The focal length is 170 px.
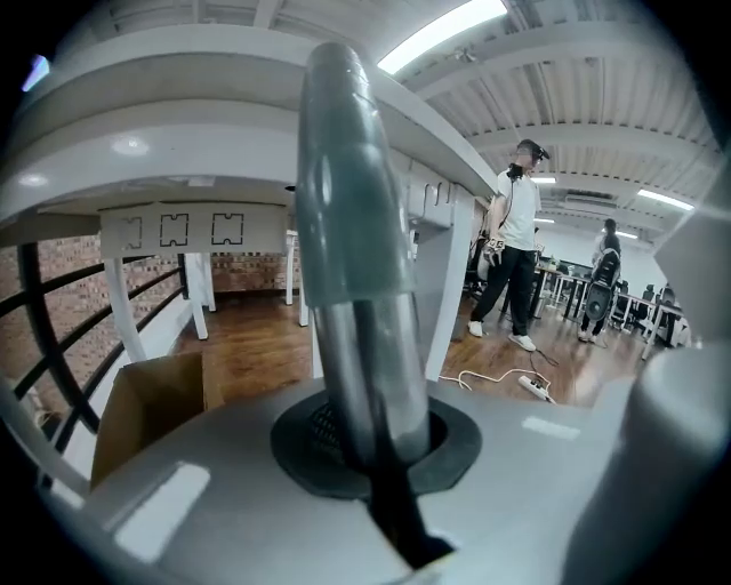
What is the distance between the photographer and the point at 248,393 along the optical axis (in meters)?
0.603

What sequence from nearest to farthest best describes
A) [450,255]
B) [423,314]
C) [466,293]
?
[450,255]
[423,314]
[466,293]

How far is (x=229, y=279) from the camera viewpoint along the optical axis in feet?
4.907

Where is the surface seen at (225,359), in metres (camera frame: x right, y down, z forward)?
(-0.776, 0.382, 0.759)

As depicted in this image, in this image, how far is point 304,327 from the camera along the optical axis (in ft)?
4.184

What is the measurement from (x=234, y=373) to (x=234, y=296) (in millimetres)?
1230

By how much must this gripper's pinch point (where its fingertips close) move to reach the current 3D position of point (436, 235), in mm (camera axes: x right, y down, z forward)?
(73, -116, 76)

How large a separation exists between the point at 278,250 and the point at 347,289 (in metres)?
0.398

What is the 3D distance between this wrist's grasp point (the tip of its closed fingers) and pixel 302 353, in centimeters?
99.2

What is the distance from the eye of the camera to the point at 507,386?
2.512 ft

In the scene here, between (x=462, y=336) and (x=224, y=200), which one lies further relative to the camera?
(x=462, y=336)

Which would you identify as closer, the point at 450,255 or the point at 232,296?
the point at 450,255

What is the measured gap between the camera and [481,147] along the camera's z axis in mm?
2193

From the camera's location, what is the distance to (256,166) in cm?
6.4

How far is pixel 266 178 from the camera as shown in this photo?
70 mm

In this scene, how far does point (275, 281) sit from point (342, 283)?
200.3 centimetres

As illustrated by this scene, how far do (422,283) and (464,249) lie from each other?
68 mm

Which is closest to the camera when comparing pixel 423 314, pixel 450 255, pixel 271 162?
pixel 271 162

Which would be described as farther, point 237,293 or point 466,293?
point 466,293

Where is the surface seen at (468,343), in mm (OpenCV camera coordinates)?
(826, 430, 1244)

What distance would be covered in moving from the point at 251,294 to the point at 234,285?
0.686ft

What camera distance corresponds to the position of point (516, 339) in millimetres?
1272

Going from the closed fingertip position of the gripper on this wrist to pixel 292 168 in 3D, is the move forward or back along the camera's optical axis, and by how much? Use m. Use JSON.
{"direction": "back", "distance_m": 0.036}

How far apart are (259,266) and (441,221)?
6.322 ft

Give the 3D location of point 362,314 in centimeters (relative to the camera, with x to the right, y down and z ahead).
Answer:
(-0.1, 0.9, 6.1)

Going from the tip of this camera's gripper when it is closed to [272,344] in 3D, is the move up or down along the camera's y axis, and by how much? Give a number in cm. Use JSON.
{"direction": "down", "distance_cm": 29.2}

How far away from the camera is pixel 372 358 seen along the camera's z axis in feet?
0.202
